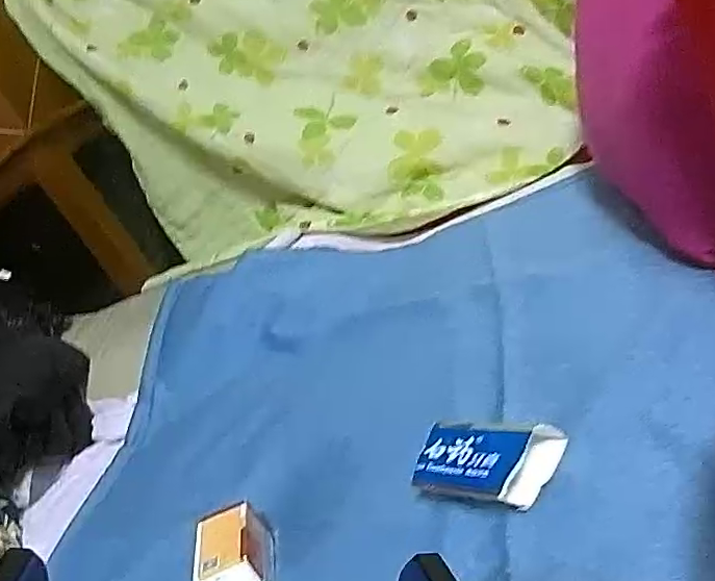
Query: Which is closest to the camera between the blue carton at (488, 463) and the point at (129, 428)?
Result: the blue carton at (488, 463)
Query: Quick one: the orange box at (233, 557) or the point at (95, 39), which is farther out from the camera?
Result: the point at (95, 39)
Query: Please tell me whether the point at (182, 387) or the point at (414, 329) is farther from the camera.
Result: the point at (182, 387)
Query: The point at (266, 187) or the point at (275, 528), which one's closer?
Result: the point at (275, 528)
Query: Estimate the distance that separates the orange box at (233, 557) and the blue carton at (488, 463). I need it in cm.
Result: about 19.7 cm
